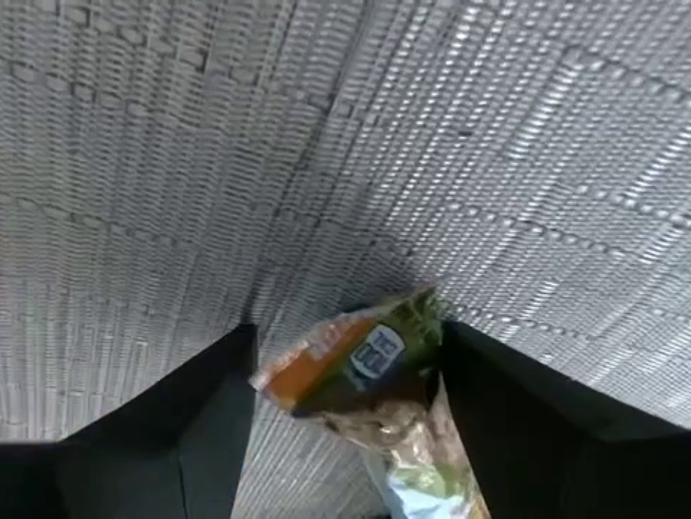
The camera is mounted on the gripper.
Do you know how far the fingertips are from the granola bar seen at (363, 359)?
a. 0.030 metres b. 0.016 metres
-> b. 0.016 metres
